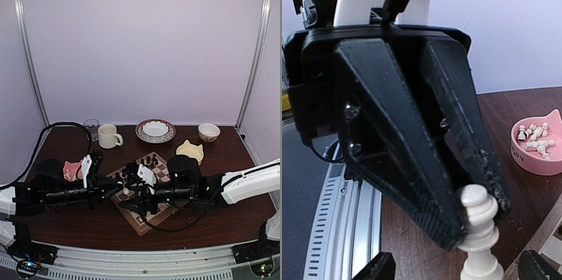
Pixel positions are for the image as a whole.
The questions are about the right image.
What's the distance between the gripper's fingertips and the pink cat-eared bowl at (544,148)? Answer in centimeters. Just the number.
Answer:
32.5
